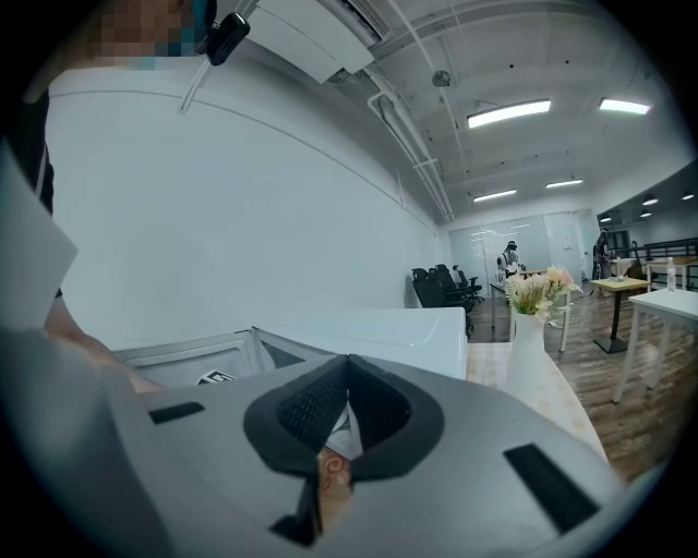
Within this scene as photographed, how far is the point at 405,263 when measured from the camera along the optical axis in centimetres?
206.5

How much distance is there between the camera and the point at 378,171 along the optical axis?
185.2 centimetres

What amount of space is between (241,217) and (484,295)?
5.755m

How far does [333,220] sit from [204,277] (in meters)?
0.852

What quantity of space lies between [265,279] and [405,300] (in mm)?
1661

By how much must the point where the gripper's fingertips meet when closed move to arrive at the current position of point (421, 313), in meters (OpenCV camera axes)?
(0.163, 0.027, 0.224)

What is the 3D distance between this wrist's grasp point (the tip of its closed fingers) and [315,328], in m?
0.222

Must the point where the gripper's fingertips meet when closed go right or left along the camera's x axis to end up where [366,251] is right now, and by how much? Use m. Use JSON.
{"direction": "right", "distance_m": 0.169}

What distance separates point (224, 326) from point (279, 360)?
0.367 metres

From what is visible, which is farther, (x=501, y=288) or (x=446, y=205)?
(x=446, y=205)

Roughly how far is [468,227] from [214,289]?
581.2cm

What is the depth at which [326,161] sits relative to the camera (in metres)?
1.133

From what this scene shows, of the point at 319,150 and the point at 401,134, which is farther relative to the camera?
the point at 401,134

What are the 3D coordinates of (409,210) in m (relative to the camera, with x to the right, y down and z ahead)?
(1.015, -1.084, 2.533)

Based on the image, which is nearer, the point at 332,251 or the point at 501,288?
the point at 332,251

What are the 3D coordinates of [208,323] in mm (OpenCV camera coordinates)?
(-543, 184, 515)

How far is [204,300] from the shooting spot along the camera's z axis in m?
0.516

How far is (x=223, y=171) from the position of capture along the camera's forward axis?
582 mm

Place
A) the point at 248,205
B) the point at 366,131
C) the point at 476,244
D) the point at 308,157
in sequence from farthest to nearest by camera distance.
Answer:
the point at 476,244 → the point at 366,131 → the point at 308,157 → the point at 248,205

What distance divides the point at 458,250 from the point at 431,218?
1.505m

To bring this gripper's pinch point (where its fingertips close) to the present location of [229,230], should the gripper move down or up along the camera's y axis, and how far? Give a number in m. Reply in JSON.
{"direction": "up", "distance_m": 0.252}

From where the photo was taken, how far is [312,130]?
41.24 inches

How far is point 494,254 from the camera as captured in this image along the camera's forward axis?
3.838m

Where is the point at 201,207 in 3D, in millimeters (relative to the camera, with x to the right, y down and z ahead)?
(-611, -286, 519)

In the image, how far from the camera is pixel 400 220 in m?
2.155

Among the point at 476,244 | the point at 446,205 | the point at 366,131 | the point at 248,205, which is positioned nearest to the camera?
the point at 248,205

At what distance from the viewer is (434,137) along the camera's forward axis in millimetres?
2413
